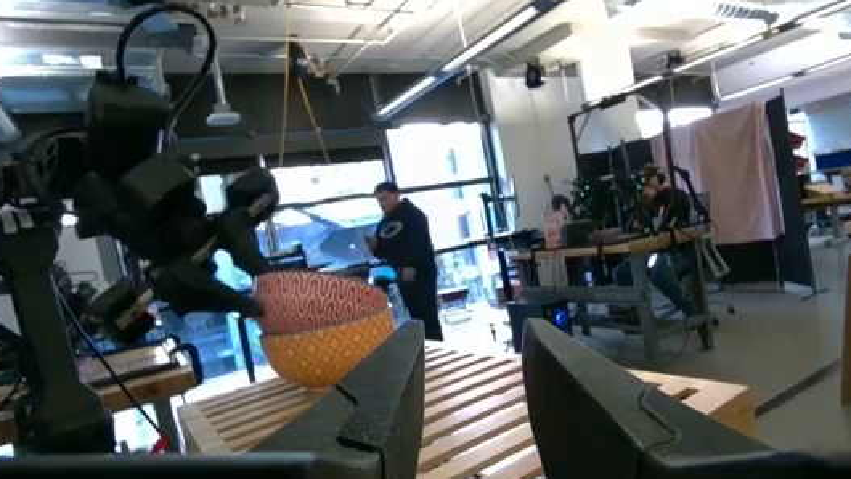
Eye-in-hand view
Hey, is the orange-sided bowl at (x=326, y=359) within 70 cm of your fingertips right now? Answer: yes
